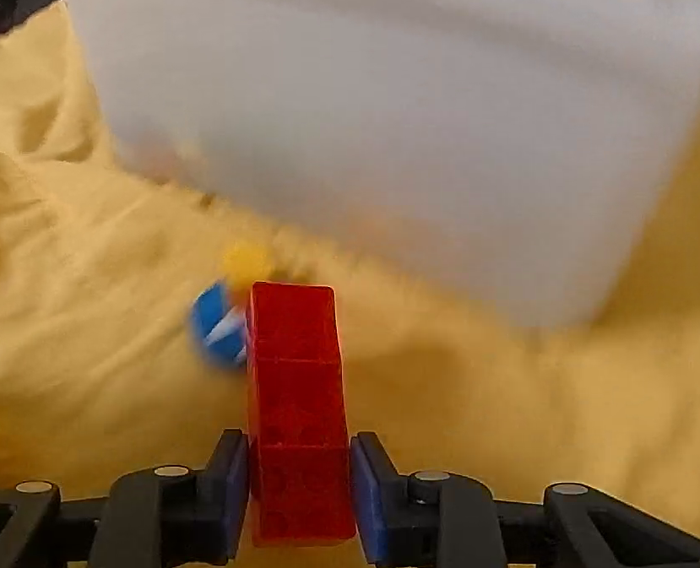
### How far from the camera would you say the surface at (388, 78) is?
roughly 171 millimeters

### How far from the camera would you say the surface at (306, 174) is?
roughly 219 millimeters

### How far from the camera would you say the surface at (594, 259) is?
roughly 183 millimeters

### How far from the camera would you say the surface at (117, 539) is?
roughly 71 millimeters

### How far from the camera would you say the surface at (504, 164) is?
roughly 174 millimeters

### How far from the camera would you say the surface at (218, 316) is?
roughly 205 millimeters

